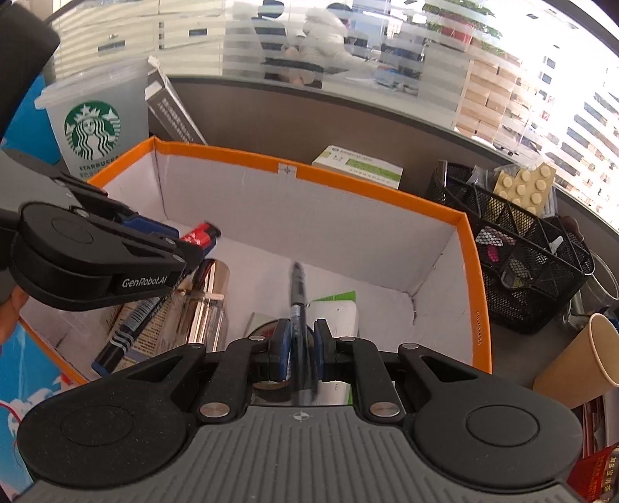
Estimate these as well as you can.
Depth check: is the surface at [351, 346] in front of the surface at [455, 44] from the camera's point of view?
Yes.
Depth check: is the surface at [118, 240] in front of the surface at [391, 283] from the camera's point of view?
Yes.
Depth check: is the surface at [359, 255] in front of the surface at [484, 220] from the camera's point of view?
No.
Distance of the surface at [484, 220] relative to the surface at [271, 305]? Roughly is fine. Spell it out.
Nineteen centimetres.
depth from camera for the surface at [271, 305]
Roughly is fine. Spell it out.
Twenty-five centimetres.
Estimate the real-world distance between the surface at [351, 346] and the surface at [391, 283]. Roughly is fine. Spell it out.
Eighteen centimetres.
